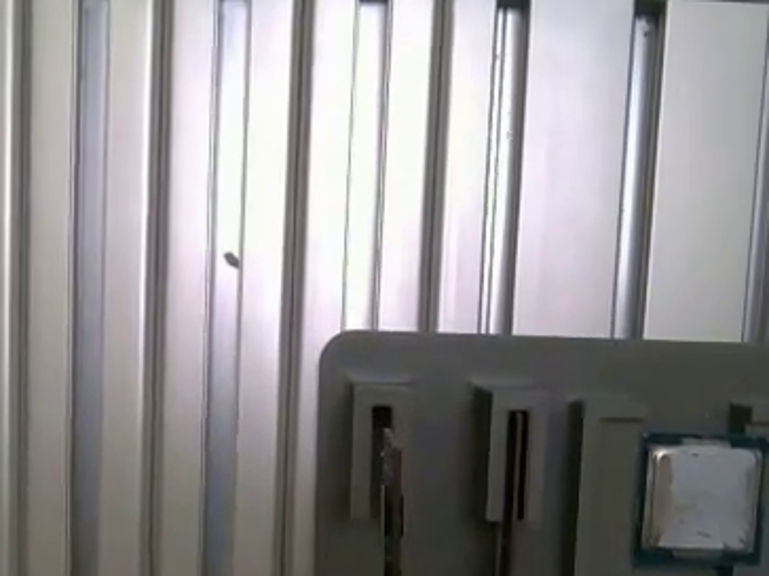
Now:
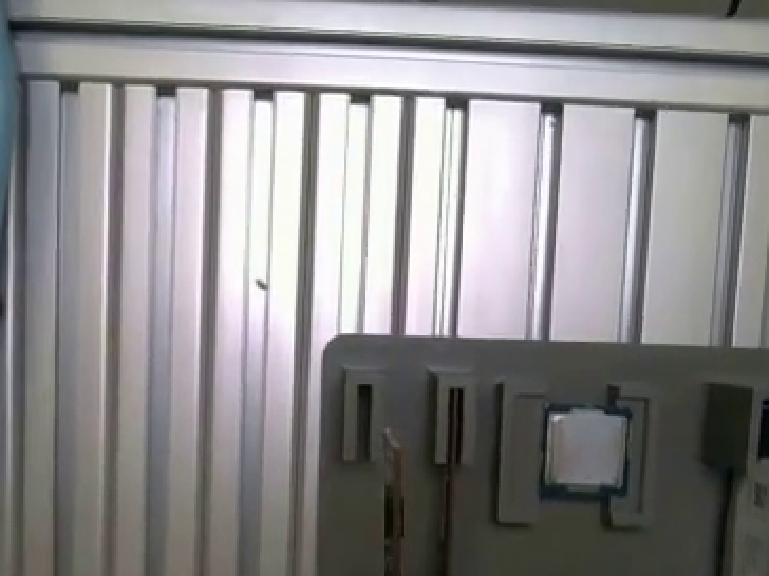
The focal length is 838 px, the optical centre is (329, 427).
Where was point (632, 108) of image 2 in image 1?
[767, 5]
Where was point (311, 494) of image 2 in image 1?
[303, 559]
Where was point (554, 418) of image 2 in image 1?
[657, 454]
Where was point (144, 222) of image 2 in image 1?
[63, 169]
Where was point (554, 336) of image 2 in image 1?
[649, 333]
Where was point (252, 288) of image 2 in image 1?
[219, 264]
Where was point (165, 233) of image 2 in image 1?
[94, 184]
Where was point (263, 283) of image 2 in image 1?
[234, 259]
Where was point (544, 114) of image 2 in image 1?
[636, 17]
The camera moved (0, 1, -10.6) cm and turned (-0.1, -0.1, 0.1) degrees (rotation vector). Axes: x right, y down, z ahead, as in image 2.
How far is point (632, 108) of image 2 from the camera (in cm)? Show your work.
In image 1: (767, 5)
Lens distortion: small
With the camera's turn undone = (767, 5) rotated by (0.1, 0.1, -0.1) degrees = (769, 2)
Disparity in x = 769 - 632 = 137 px
Pixels from centre = 769 - 329 = 440 px
Depth = (focal length * move right - pixels from centre * move ahead) / disparity = (838 * 0 - 440 * (-10.6)) / 137 = (0 - (-4664)) / 137 = 4664 / 137 = 34.0 cm
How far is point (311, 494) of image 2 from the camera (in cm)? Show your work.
In image 1: (303, 559)
Lens distortion: small
With the camera's turn undone = (303, 559) rotated by (0.1, 0.1, -0.1) degrees = (305, 558)
Disparity in y = 558 - 494 = 64 px
Pixels from centre = 558 - 427 = 131 px
Depth = (focal length * move down - pixels from centre * move ahead) / disparity = (838 * 1 - 131 * (-10.6)) / 64 = (838 - (-1388.6)) / 64 = 2226.6 / 64 = 34.8 cm
